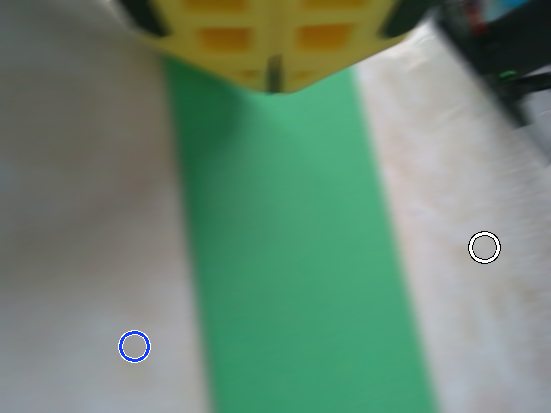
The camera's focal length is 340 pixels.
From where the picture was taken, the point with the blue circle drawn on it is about 6.8 cm away.
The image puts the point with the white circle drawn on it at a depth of 21.0 cm.
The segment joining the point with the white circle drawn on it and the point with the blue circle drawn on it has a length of 21.4 cm.
